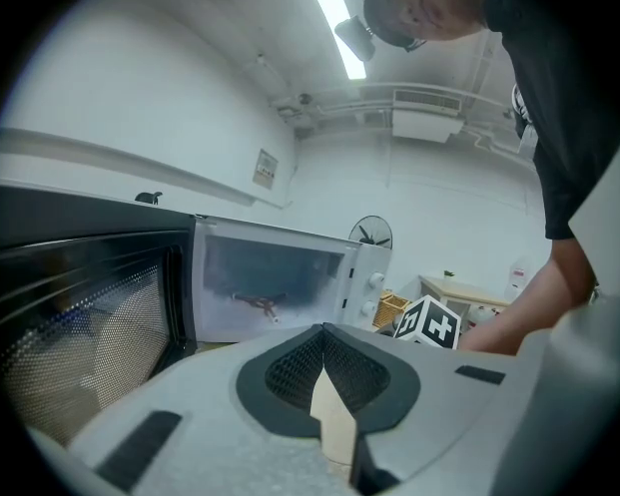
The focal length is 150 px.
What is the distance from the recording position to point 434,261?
1.794 m

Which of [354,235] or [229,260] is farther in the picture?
[354,235]

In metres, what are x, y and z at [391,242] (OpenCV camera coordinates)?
(1.154, -0.087, 1.964)

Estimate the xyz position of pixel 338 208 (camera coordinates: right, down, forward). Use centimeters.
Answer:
(47.4, -66.1, 241.4)

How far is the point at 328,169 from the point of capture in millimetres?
2494

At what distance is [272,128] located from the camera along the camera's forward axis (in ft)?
6.843

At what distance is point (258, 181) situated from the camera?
2.192 metres

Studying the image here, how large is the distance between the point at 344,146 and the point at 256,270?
2789 millimetres

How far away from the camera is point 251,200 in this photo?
7.380 ft

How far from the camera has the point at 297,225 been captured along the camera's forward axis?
2.730 m

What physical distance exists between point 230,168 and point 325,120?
1.879m

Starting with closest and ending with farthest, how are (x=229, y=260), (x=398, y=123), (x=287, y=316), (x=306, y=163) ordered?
(x=287, y=316) < (x=229, y=260) < (x=398, y=123) < (x=306, y=163)

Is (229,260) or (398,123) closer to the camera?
(229,260)

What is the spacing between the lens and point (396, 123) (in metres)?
1.603

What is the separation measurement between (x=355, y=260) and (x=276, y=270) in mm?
276

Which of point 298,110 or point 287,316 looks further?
point 298,110

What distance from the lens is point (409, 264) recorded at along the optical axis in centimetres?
195.2

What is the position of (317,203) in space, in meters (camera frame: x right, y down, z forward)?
(0.136, -0.786, 2.572)

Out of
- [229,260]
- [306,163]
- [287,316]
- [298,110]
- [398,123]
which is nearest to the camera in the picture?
[287,316]

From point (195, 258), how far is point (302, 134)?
3321mm

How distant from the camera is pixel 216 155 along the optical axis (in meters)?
1.514

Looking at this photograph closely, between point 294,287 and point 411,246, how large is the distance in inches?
83.24

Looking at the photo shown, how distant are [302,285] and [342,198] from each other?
2199 mm
